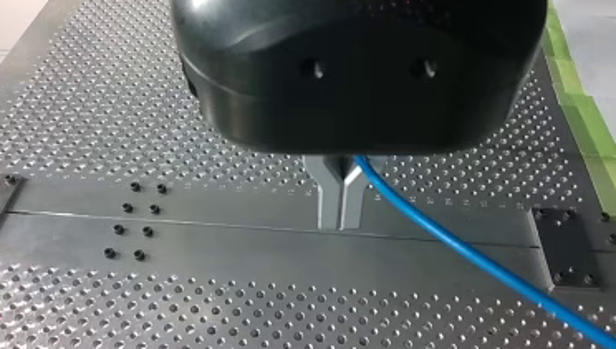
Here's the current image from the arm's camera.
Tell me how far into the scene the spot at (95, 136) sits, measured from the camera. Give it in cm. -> 62.8 centimetres
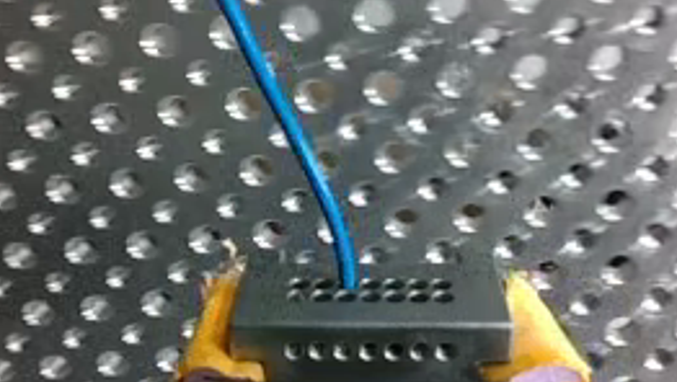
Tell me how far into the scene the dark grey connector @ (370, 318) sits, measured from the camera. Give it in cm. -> 11.6 centimetres
